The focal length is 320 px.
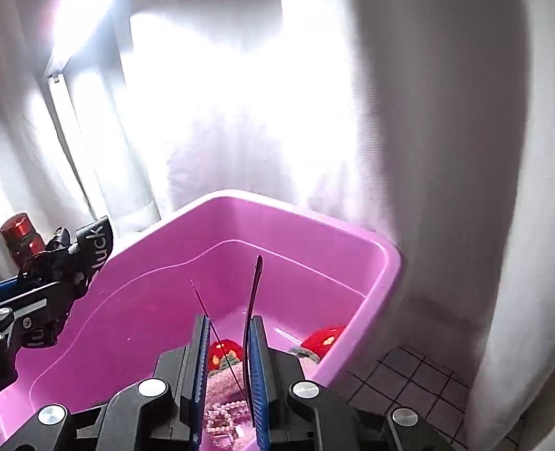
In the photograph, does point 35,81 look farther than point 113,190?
No

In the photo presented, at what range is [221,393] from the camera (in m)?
0.321

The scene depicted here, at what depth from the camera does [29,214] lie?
0.520 metres

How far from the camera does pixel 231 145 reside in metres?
0.409

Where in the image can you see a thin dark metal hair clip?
(254, 286)

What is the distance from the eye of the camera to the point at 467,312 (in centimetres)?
31.7

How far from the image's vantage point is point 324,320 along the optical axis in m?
0.375

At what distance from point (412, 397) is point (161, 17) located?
539 millimetres

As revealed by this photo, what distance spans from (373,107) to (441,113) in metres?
0.070

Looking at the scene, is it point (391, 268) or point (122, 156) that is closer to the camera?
point (391, 268)

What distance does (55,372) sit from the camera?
0.259 metres

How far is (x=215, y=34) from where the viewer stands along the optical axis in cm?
32.9

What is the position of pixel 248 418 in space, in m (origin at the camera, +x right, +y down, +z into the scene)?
(-0.027, 0.214, 0.315)

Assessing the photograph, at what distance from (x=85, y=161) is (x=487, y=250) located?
609 mm

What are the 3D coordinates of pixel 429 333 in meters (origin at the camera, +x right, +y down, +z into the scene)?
(0.198, 0.131, 0.366)

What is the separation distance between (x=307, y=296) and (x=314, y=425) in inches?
12.58

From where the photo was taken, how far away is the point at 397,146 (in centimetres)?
23.8

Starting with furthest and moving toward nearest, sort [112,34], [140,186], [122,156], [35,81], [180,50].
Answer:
[140,186], [122,156], [112,34], [35,81], [180,50]
